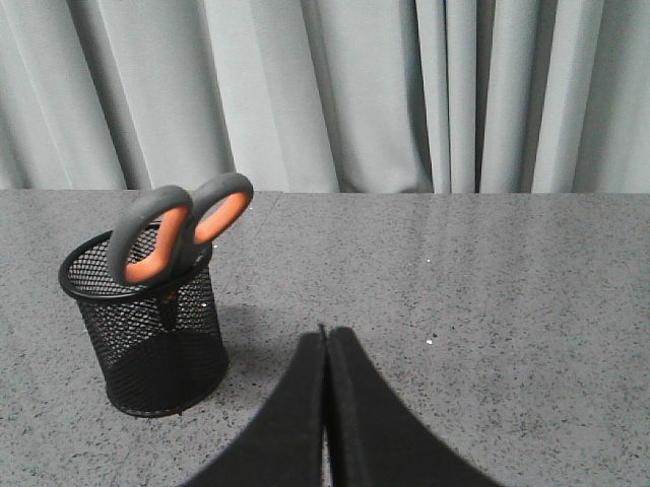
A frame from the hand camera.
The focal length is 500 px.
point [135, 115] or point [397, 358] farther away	point [135, 115]
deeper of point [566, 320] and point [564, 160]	point [564, 160]
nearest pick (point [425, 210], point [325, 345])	point [325, 345]
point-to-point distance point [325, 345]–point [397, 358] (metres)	0.26
